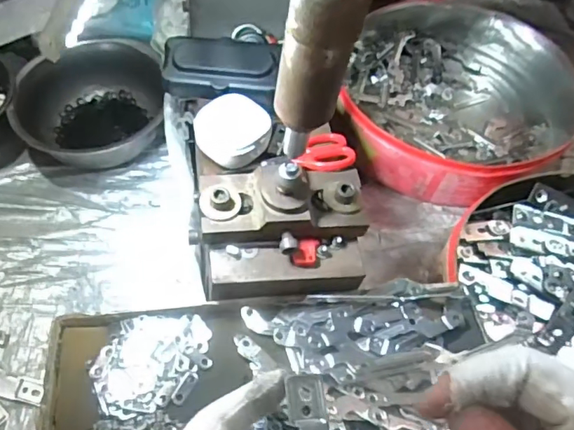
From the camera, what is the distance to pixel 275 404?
0.858ft

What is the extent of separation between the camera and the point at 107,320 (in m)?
0.356

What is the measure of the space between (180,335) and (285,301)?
8.2 cm

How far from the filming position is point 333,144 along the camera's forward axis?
0.418 meters

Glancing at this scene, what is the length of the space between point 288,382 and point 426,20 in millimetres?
534

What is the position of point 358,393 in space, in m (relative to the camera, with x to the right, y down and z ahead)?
(0.048, 0.122, 0.357)

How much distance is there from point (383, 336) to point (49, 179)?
357 mm

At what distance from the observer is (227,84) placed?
1.428 feet

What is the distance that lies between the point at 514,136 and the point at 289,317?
369 mm

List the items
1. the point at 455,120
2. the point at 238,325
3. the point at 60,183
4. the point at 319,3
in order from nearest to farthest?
the point at 319,3
the point at 238,325
the point at 60,183
the point at 455,120

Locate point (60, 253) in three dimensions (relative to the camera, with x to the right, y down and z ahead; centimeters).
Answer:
(-21.3, 3.6, 46.0)

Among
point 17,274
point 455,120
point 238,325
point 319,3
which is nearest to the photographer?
point 319,3

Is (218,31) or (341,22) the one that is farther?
(218,31)

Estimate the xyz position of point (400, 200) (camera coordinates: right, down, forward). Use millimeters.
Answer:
(113, -14, 545)

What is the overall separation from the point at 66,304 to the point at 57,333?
0.094 meters

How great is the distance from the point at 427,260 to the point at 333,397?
0.204 m

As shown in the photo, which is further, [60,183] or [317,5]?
[60,183]

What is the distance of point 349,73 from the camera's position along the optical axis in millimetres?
623

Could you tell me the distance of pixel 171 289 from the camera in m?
0.460

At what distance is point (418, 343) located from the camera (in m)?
0.377

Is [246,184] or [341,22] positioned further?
[246,184]

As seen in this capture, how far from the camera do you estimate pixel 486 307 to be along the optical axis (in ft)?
1.536

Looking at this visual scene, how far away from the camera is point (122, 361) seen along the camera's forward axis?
1.116 ft
